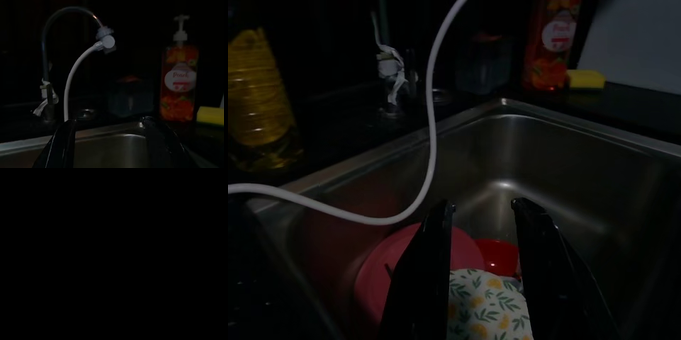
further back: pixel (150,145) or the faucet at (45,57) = faucet at (45,57)
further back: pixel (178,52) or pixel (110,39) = pixel (178,52)
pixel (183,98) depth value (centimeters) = 51.7
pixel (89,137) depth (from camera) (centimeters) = 50.7
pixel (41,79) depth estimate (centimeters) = 53.7
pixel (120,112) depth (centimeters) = 57.7
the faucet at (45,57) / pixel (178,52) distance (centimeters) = 32.7
